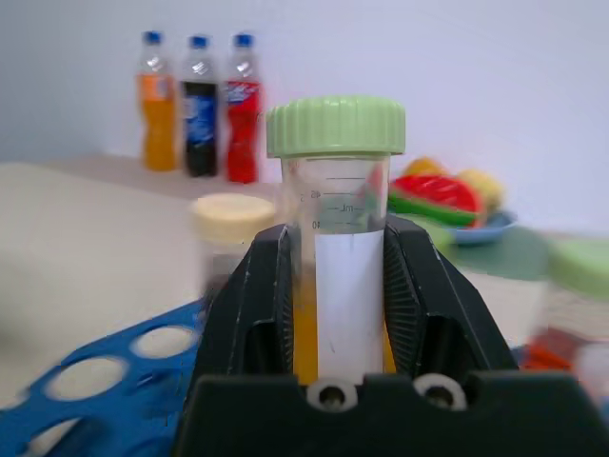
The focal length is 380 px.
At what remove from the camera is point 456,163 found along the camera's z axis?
1.887 feet

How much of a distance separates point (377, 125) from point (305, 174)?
19 mm

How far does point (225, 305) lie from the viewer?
68mm

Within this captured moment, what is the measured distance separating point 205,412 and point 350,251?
4.5 cm

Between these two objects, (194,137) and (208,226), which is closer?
(208,226)

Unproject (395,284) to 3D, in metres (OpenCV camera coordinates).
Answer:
(0.020, 0.012, 0.080)

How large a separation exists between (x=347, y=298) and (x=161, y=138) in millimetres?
717

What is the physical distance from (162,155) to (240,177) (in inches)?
6.72

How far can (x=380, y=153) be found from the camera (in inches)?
3.22

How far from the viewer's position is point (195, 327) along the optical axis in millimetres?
184

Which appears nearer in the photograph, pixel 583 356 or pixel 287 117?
pixel 287 117

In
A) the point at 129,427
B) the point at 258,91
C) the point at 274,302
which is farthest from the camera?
the point at 258,91

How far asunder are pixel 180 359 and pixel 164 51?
0.673 metres

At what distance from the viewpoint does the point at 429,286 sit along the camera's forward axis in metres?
0.068

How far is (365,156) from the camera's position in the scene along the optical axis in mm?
82

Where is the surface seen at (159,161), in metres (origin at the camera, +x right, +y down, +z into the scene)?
(-0.276, -0.133, 0.734)

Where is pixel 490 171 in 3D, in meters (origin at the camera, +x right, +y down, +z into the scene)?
(0.289, -0.086, 0.563)

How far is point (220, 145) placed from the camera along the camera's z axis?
72.3cm

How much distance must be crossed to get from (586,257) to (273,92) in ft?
1.930

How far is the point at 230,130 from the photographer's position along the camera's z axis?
0.669 m

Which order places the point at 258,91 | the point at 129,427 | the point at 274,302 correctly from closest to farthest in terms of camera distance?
1. the point at 274,302
2. the point at 129,427
3. the point at 258,91

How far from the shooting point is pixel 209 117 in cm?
67.7

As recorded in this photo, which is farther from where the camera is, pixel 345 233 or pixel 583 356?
pixel 583 356
